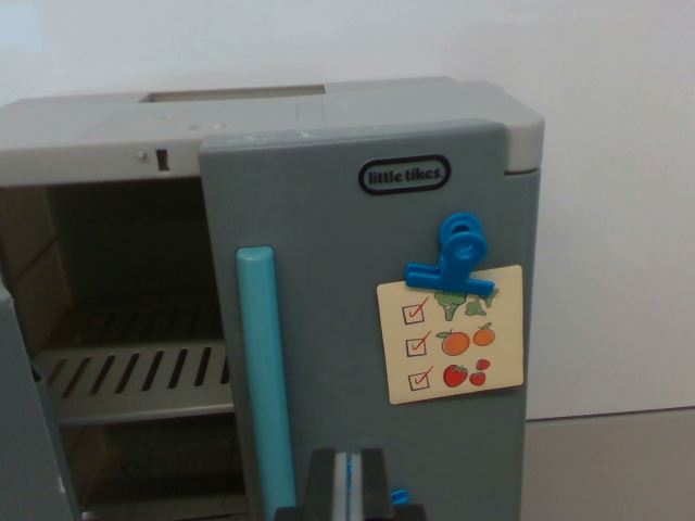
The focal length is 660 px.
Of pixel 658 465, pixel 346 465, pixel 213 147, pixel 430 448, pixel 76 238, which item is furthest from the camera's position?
pixel 658 465

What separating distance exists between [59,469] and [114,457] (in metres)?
0.274

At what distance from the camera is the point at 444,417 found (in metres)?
0.410

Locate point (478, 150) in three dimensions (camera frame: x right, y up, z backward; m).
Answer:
(0.066, 0.061, -0.347)

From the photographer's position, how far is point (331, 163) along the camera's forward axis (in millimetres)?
338

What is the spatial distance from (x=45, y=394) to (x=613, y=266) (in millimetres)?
538

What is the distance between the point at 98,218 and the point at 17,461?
0.977ft

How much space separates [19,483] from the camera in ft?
0.909

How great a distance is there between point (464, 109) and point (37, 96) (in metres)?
0.363

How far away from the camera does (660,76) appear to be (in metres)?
0.588

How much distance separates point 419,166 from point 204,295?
0.288m

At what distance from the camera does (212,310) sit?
21.48 inches

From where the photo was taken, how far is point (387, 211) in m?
0.351

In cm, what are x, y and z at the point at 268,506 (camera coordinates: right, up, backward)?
(-4.9, -14.1, -39.4)

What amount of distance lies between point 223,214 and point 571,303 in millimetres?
435

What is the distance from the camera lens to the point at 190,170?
0.341 meters

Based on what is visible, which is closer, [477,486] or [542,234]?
[477,486]

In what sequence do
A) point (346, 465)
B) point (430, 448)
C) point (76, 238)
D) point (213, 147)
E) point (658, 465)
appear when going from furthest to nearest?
point (658, 465)
point (76, 238)
point (430, 448)
point (213, 147)
point (346, 465)

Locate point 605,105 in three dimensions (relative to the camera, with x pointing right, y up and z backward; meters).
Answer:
(0.225, 0.144, -0.593)

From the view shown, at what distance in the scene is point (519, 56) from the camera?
0.572 metres

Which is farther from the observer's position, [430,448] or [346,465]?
[430,448]

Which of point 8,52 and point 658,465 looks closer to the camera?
point 8,52

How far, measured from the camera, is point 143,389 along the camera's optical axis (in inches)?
16.94
